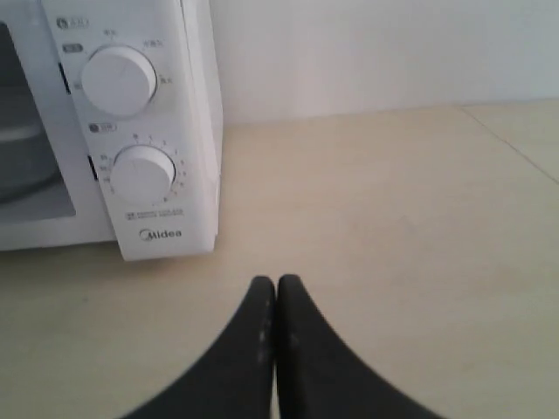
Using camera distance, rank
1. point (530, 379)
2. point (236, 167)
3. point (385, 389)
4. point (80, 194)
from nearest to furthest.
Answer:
point (385, 389), point (530, 379), point (80, 194), point (236, 167)

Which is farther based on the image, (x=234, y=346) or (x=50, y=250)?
(x=50, y=250)

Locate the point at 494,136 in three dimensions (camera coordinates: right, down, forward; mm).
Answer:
(298, -76, 597)

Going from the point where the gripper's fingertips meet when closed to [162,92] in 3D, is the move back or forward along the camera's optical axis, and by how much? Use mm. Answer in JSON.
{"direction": "forward", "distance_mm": 181}

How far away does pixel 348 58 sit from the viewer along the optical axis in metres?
0.63

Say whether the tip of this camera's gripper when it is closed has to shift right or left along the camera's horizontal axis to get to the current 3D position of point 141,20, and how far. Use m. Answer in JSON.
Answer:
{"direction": "left", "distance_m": 0.087}

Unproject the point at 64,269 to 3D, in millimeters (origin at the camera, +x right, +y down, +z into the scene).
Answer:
(-201, 73, 409)

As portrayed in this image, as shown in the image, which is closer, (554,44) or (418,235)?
(418,235)

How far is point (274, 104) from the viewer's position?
2.181 ft

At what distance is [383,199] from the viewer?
1.575 ft

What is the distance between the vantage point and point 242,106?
664 millimetres

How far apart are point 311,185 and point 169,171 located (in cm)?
22.4

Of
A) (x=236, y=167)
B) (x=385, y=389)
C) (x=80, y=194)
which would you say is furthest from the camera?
(x=236, y=167)

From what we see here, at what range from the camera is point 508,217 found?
0.44 metres

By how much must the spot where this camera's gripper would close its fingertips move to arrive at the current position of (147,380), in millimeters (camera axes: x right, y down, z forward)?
(-91, 100, 184)

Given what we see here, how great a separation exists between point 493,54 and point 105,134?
578 mm

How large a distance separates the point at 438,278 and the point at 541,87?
1.567 ft

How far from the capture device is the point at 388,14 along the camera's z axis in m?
0.60

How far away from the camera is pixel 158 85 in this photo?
29.9 cm

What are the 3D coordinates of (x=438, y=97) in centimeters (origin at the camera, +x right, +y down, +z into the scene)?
(25.1, -14.8, 67.9)

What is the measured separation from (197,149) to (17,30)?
5.47 inches

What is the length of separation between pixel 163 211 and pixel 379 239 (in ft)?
0.68

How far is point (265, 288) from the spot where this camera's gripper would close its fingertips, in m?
0.02

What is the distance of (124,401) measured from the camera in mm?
291

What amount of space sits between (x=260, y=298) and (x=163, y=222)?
10.97 inches

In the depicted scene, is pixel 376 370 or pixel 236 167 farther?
pixel 236 167

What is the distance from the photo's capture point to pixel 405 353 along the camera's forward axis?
1.020ft
